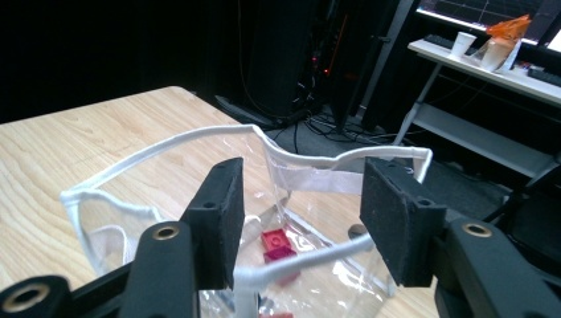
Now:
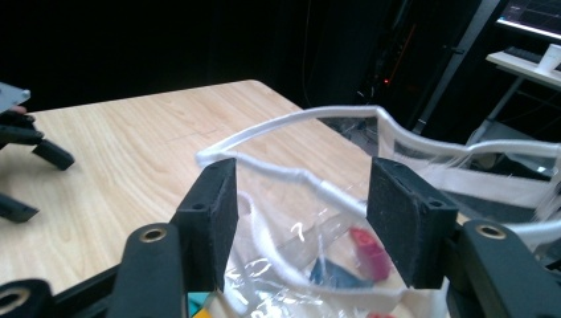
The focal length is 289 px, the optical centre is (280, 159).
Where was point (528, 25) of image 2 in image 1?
[442, 14]
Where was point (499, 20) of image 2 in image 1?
[418, 10]
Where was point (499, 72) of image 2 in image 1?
[421, 58]
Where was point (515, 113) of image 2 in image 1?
[439, 94]
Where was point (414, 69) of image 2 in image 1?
[349, 58]
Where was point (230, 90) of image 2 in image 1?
[148, 100]
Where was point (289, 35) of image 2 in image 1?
[222, 31]
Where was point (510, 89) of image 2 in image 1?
[432, 73]
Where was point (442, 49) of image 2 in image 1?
[371, 39]
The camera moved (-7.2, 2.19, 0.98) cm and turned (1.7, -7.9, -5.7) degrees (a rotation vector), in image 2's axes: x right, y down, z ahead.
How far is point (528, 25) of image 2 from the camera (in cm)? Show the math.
Match in image 1: (442, 14)
Lens distortion: small
With the camera's turn undone = (442, 14) rotated by (-1.7, 7.9, 5.7) degrees = (511, 31)
Disparity in x = 511 - 528 = -17 px
Pixels from centre = 511 - 280 = 231 px
Depth = (focal length × move right - pixels from centre × move ahead) / disparity = (289 × (-7.2) - 231 × 0.98) / (-17) = (-2080.8 - 226.38) / (-17) = -2307.18 / (-17) = 135.7 cm
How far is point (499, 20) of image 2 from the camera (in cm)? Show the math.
Match in image 1: (418, 10)
Lens distortion: small
With the camera's turn undone = (418, 10) rotated by (-1.7, 7.9, 5.7) degrees = (483, 26)
Disparity in x = 483 - 499 = -16 px
Pixels from centre = 483 - 280 = 203 px
Depth = (focal length × move right - pixels from centre × move ahead) / disparity = (289 × (-7.2) - 203 × 0.98) / (-16) = (-2080.8 - 198.94) / (-16) = -2279.74 / (-16) = 142.5 cm
